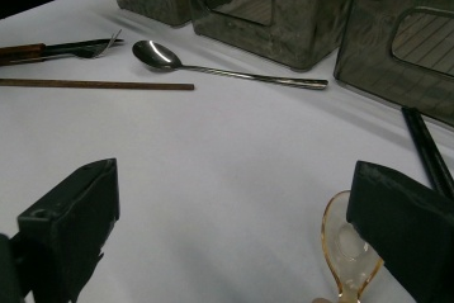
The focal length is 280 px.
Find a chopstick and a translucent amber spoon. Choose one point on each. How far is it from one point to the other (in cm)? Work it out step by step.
Chopstick: at (439, 175), depth ≈ 14.7 cm
Translucent amber spoon: at (354, 260), depth ≈ 12.8 cm
Difference in the image plane ≈ 6.8 cm
Depth difference = 14.7 - 12.8 = 1.9 cm
Total distance = √(difference in the image plane² + depth difference²) = √(6.8² + 1.9²) = 7.1 cm
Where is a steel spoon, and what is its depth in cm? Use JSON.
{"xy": [150, 52], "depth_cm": 26.5}
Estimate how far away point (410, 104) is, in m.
0.18
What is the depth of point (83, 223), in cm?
6.9
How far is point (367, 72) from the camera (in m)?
0.19
